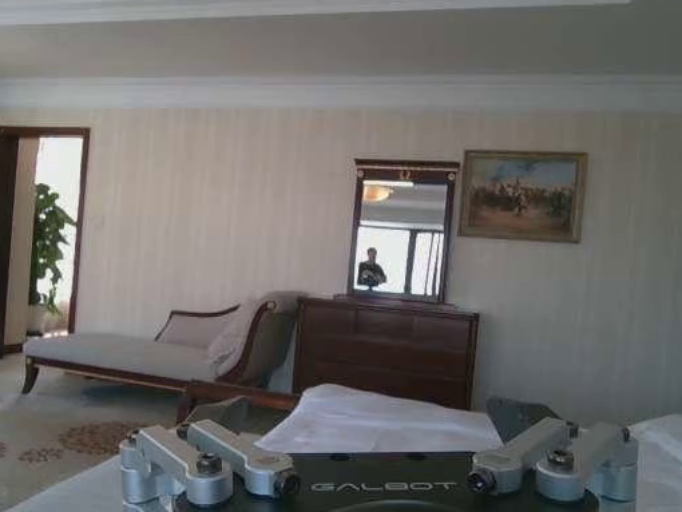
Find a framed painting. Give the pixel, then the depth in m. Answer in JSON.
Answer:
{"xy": [522, 195], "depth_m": 3.594}

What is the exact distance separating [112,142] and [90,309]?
1388 millimetres

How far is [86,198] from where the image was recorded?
14.368ft

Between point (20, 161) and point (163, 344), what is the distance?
2.280 meters

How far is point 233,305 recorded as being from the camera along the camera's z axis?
13.248 feet

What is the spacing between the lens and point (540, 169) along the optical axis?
3.574 meters

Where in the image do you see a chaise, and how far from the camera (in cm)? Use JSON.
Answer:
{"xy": [145, 354], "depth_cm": 349.8}

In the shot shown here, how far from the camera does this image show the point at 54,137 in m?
4.507

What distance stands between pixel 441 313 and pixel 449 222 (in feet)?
2.458

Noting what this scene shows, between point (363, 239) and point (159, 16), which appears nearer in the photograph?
point (159, 16)

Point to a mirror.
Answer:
(401, 234)

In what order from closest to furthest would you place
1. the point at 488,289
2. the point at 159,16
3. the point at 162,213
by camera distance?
the point at 159,16
the point at 488,289
the point at 162,213

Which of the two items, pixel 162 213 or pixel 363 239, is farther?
pixel 162 213

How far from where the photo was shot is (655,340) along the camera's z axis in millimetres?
3359

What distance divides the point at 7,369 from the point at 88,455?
208.2cm

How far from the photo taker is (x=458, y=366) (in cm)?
317.6

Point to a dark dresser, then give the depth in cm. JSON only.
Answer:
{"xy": [387, 349], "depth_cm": 327.6}

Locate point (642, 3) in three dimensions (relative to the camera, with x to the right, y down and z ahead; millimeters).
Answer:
(1466, -1228, 2626)

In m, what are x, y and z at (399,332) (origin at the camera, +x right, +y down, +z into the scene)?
(0.360, 0.476, 3.267)

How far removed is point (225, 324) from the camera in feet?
12.867

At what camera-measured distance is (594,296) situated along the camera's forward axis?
11.352ft
